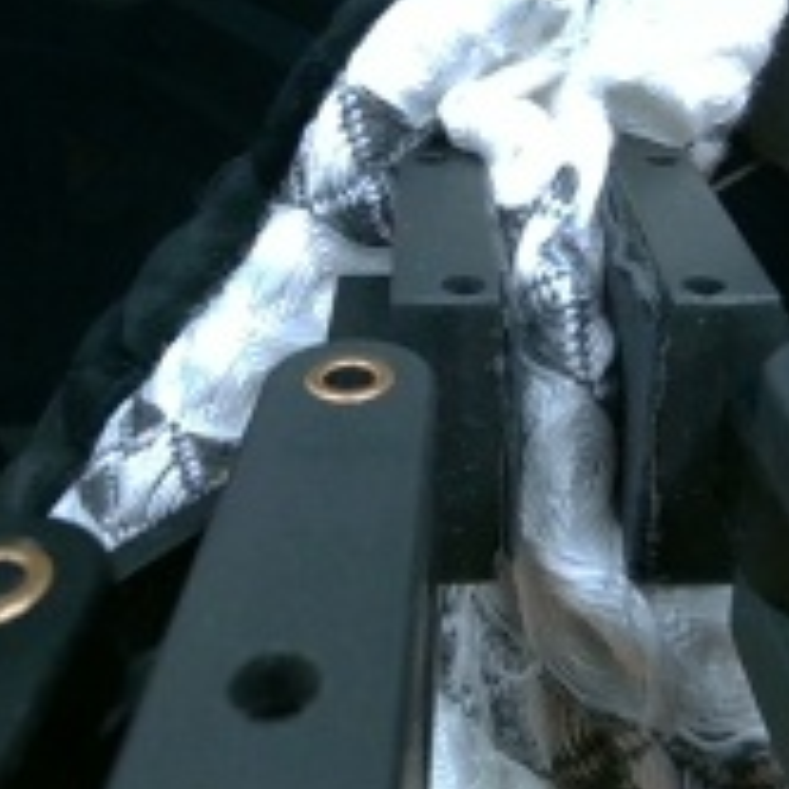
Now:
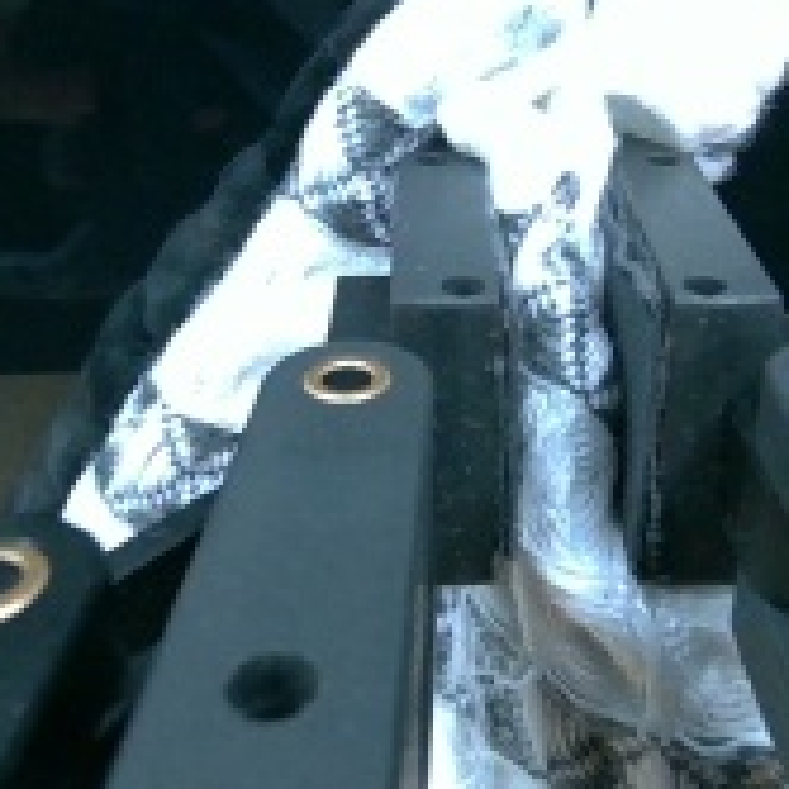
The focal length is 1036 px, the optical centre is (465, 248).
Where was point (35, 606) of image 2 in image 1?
on the gripper
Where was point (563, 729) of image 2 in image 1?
moved
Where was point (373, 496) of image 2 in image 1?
on the gripper
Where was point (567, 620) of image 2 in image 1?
moved
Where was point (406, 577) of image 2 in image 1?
on the gripper
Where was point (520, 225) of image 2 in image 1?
moved
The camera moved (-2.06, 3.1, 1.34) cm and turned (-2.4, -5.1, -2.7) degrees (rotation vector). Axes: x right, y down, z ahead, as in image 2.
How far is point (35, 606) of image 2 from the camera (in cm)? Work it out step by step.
Match in image 1: it moves with the camera, so can't triangulate
Estimated depth ≈ 5.7 cm
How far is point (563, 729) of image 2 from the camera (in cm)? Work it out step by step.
Match in image 1: it moved, so can't triangulate
Estimated depth ≈ 9.2 cm
